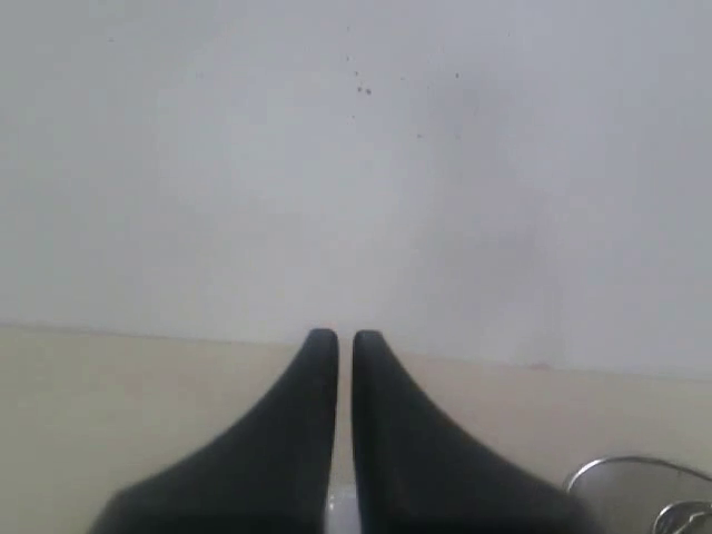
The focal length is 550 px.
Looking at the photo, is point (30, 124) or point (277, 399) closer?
point (277, 399)

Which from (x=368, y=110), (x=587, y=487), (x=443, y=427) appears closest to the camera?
(x=443, y=427)

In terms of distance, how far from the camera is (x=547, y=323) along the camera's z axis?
0.677 metres

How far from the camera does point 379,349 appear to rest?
0.330 ft

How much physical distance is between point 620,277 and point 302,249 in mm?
376

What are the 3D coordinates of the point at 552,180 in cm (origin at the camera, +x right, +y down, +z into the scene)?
(21.4, -6.7, 59.3)

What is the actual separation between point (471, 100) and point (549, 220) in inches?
6.57

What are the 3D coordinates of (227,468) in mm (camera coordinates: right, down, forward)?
(-14, 25, 62)

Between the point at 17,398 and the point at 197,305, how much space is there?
7.63 inches

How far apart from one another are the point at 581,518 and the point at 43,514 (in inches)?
19.40

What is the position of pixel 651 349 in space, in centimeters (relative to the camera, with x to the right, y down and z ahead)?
(37.9, 13.7, 70.5)

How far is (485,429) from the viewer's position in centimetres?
58.1

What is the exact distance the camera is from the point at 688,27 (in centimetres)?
52.5

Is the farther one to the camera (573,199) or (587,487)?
(573,199)

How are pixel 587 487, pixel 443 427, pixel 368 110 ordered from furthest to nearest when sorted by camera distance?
pixel 368 110 > pixel 587 487 > pixel 443 427

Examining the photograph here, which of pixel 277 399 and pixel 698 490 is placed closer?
pixel 277 399

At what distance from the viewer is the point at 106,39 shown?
51.1 cm

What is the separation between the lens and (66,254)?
60.2 cm

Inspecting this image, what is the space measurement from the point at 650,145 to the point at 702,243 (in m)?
0.147

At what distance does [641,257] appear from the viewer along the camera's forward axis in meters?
0.640

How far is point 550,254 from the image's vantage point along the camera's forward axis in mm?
634

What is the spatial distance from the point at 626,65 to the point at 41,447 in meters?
0.648

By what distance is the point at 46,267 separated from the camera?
60.7 cm
